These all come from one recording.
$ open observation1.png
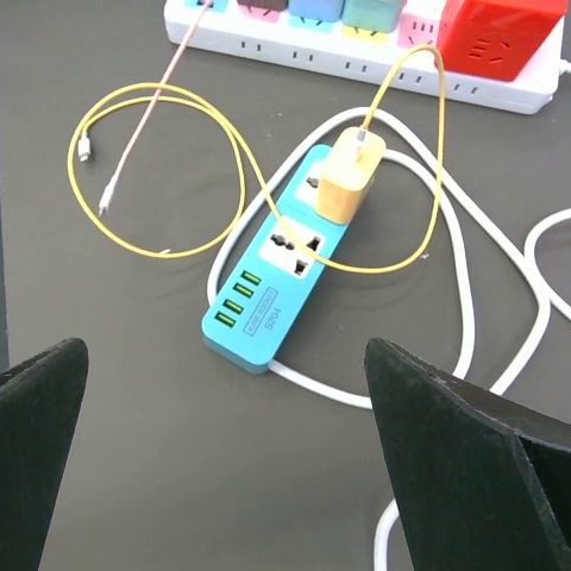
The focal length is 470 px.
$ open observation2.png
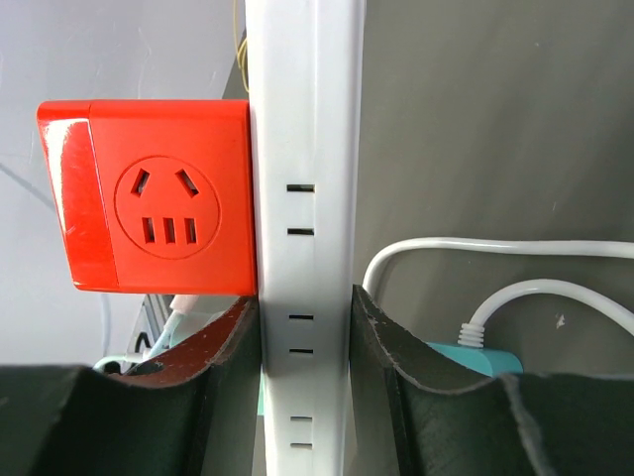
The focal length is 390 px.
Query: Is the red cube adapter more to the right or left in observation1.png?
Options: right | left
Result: right
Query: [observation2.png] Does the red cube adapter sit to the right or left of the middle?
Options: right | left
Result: left
